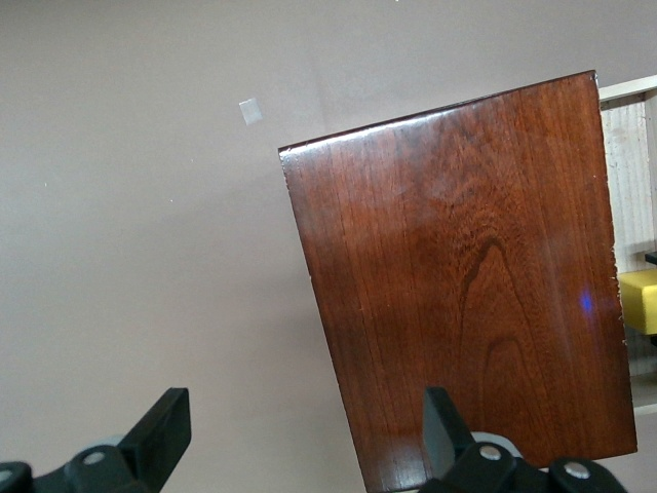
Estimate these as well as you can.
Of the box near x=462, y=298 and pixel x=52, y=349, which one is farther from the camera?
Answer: pixel x=52, y=349
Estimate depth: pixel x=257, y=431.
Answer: around 617 mm
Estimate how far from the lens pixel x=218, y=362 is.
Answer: around 597 mm
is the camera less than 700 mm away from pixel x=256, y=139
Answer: yes
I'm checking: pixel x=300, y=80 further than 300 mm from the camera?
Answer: yes
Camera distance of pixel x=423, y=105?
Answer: around 510 mm
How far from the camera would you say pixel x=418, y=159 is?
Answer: around 324 mm
